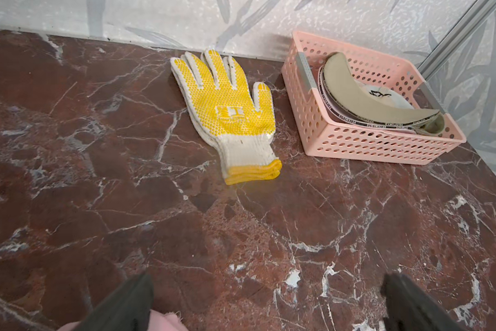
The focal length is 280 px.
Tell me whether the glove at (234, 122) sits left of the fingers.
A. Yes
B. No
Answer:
A.
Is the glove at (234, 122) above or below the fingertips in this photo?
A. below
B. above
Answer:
B.
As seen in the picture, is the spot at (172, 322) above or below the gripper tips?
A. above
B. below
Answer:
B.
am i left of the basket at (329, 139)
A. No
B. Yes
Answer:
B.
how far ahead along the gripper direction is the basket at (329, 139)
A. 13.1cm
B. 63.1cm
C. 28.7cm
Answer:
C.
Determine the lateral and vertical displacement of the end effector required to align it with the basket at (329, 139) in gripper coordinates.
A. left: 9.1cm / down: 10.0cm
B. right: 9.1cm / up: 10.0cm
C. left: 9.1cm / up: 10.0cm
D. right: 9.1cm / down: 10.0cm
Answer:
D.
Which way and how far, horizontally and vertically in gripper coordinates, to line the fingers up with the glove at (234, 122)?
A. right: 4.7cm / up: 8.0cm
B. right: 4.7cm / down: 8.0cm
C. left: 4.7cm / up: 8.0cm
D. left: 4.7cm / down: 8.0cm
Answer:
D.
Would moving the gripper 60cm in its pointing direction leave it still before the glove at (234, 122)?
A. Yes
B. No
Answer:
B.
